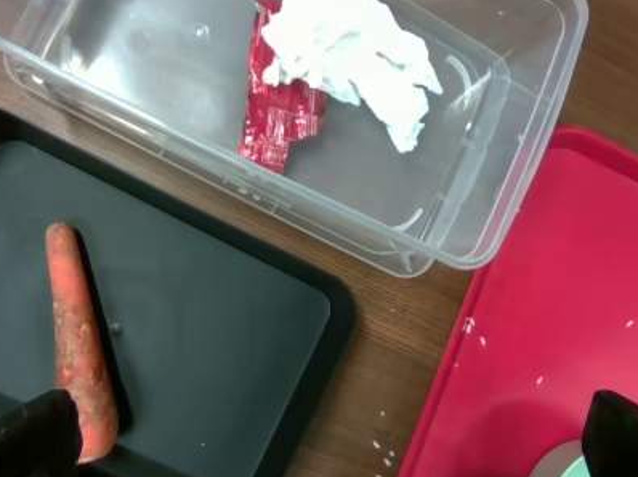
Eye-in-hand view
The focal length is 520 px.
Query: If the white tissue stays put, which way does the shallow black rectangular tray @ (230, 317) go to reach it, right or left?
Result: Right
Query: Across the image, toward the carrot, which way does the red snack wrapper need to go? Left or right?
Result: Left
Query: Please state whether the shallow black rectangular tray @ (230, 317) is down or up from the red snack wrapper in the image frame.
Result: Down
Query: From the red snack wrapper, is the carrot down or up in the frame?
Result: Down
